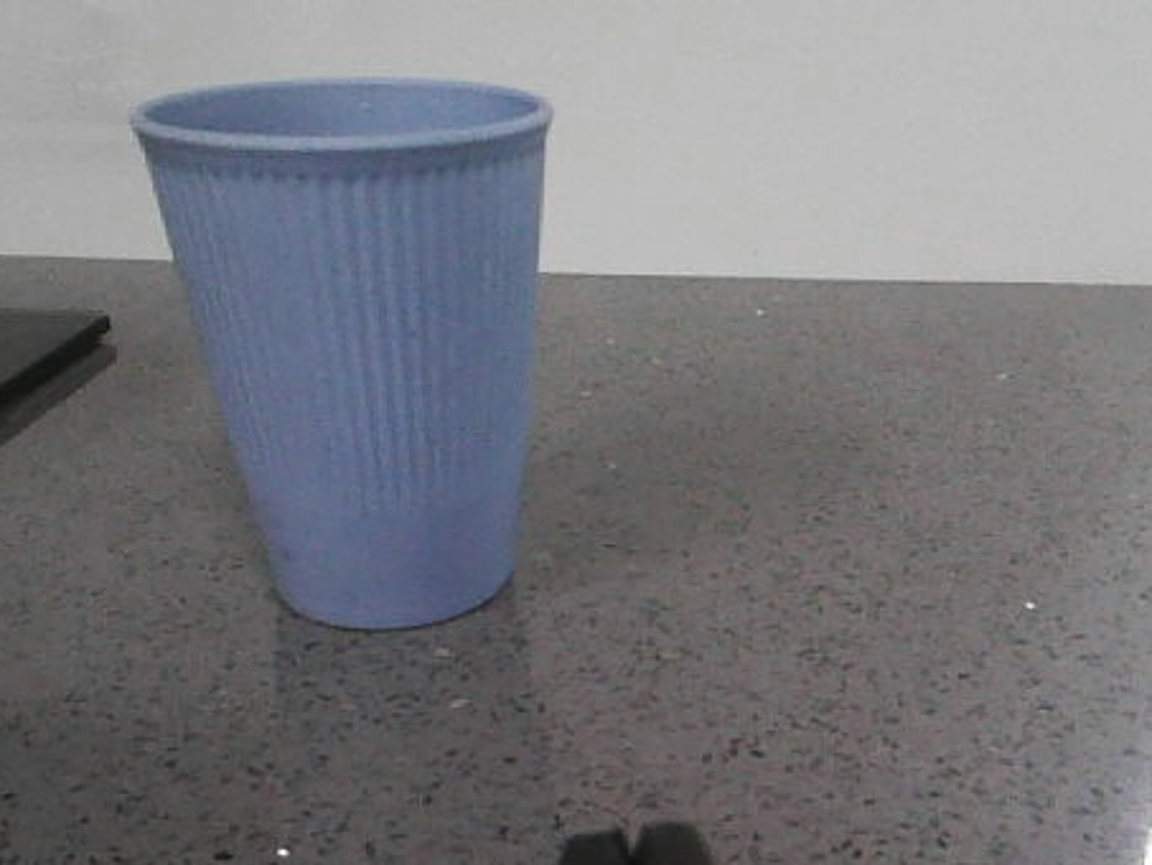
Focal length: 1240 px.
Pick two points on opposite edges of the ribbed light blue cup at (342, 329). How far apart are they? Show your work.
Real size ~ 12.5 cm
Opposite edges: (342, 80), (342, 624)
Size in pixels = 624 - 80 = 544 px
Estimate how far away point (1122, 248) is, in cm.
54.2
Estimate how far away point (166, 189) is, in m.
0.238
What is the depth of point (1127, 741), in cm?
24.9
